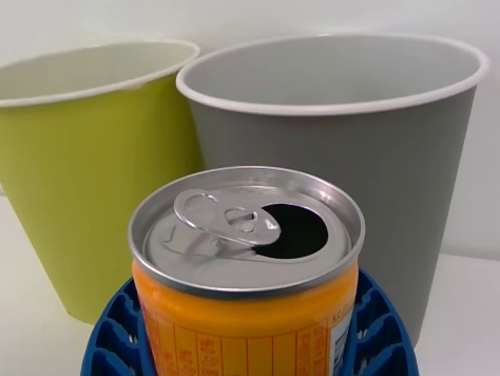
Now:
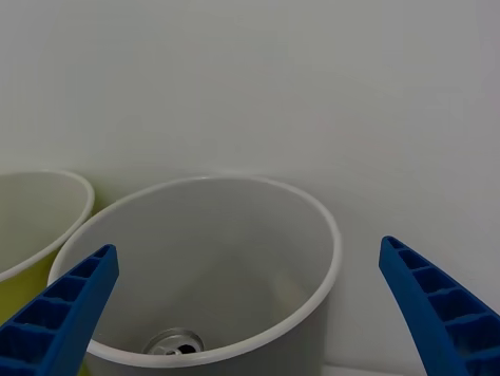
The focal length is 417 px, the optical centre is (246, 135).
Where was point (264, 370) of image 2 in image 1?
[416, 139]
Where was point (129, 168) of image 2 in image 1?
[229, 29]
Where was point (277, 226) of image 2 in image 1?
[389, 75]
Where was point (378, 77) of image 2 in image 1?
out of view
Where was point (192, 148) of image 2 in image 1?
[298, 0]
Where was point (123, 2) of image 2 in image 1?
out of view
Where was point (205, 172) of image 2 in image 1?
[309, 28]
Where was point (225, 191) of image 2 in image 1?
[331, 43]
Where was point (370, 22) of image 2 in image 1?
out of view
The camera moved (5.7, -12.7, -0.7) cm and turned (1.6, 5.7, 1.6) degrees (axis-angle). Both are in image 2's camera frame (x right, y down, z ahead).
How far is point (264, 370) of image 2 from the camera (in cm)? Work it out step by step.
Match in image 1: (416, 139)
Lens distortion: small
Corrected for the turn = (416, 139) rotated by (-1.6, -5.7, -1.6) degrees = (370, 146)
Parallax in y = 146 − 370 = -224 px
Pixels from centre = 146 − 135 = 11 px
Depth = (focal length × move down − pixels from centre × move ahead) / parallax = (417 × (-12.7) − 11 × (-0.7)) / (-224) = (-5295.9 − (-7.7)) / (-224) = -5288.2 / (-224) = 23.6 cm
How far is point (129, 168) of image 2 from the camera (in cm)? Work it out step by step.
Match in image 1: (229, 29)
Lens distortion: small
Corrected for the turn = (229, 29) rotated by (-1.6, -5.7, -1.6) degrees = (185, 41)
Parallax in y = 41 − 168 = -127 px
Pixels from centre = 41 − 135 = -94 px
Depth = (focal length × move down − pixels from centre × move ahead) / parallax = (417 × (-12.7) − (-94) × (-0.7)) / (-127) = (-5295.9 − 65.8) / (-127) = -5361.7 / (-127) = 42.2 cm
